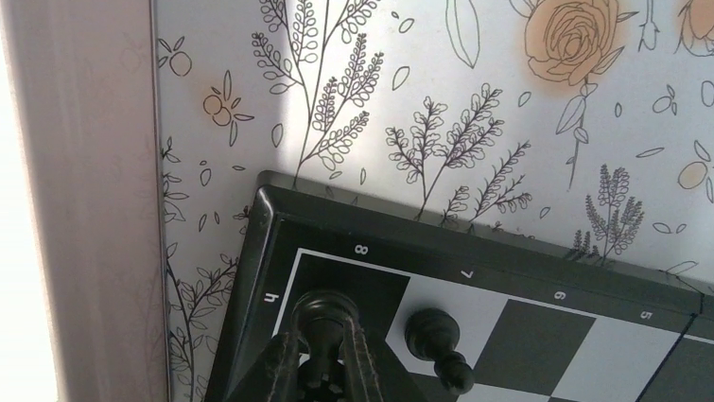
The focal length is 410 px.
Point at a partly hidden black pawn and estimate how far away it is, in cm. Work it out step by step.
Position in the image: (431, 328)
Opposite edges: (412, 315), (474, 379)
Size in pixels = sqrt((474 - 412)**2 + (379 - 315)**2) = 89 px
True size ~ 2.4 cm
Depth = focal length * true size / size in pixels = 410 * 2.4 / 89 = 11.1 cm
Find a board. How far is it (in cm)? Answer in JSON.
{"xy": [590, 343], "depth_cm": 12.8}
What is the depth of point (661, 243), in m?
0.136
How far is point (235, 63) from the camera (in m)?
0.105
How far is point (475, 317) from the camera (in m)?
0.120
